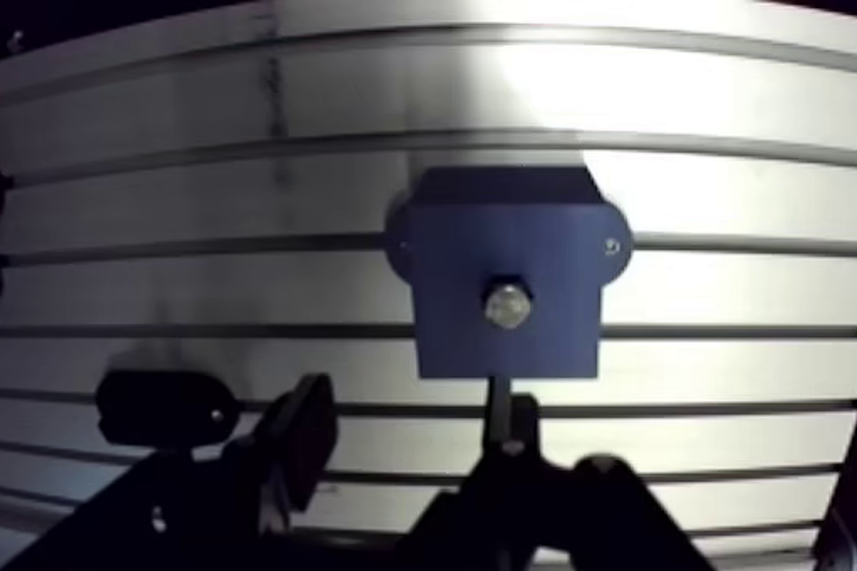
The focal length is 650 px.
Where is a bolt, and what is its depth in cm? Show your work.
Position in the image: (509, 306)
Opposite edges: (491, 322), (523, 290)
Apparent span = √((523 - 491)² + (322 - 290)²) = 45 px
Physical span ≈ 1.7 cm
Depth = focal length × physical span / apparent span = 650 × 1.7 / 45 = 24.6 cm
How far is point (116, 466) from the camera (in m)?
0.380
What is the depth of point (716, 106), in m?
0.280
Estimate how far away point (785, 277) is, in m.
0.320
